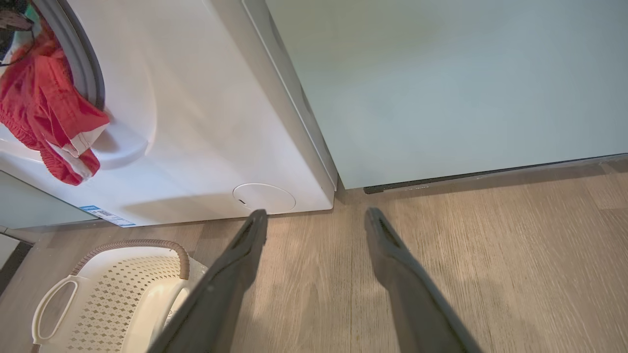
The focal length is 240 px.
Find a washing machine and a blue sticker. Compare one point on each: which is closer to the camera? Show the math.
Washing machine: at (196, 98), depth ≈ 24.4 cm
Blue sticker: at (105, 214), depth ≈ 54.0 cm
Comparison: 24.4 < 54.0
Answer: washing machine
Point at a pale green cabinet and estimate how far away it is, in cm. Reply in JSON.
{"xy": [441, 83], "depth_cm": 21.7}
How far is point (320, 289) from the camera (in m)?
0.394
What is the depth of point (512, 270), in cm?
32.7
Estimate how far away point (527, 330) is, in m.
0.287
